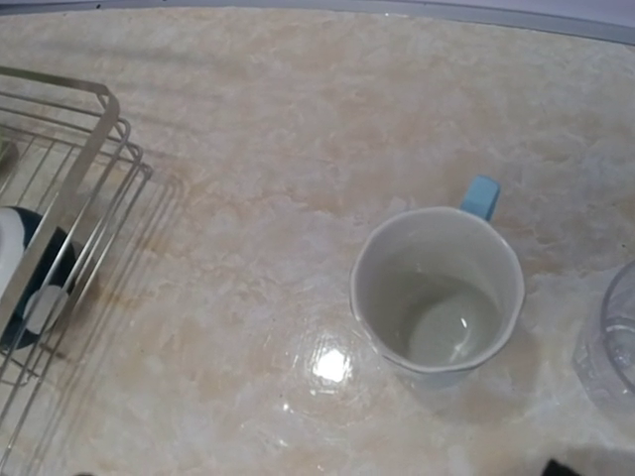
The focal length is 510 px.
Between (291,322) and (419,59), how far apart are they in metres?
0.25

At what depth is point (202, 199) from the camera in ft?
1.36

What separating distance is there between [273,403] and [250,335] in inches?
2.04

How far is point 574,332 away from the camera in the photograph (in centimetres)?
31.3

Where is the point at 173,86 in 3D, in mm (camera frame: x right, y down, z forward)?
(-137, -150, 478)

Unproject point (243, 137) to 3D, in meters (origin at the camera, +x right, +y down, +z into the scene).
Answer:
(-0.060, -0.088, 0.434)

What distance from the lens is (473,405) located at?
0.31 metres

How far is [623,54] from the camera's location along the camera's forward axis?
390 millimetres

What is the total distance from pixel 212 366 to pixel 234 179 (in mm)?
154

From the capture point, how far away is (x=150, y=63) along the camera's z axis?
19.71 inches

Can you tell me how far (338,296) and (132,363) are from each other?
0.546ft

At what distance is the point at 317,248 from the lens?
1.236 feet

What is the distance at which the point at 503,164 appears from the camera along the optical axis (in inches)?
14.65

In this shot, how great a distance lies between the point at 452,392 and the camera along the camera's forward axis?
0.32 metres

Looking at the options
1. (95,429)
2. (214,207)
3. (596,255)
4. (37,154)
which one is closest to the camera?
(596,255)

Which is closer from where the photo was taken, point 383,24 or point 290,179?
point 290,179

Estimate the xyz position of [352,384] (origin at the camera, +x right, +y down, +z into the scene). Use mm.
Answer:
(27, 98, 331)

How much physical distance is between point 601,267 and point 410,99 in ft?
0.66

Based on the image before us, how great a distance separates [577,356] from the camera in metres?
0.31

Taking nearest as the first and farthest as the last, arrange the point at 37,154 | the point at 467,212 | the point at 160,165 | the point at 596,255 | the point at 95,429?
the point at 467,212, the point at 596,255, the point at 95,429, the point at 160,165, the point at 37,154

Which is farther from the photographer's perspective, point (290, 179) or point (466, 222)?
point (290, 179)

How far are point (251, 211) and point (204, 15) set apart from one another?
0.26 meters

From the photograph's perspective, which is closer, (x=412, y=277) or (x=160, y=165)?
(x=412, y=277)
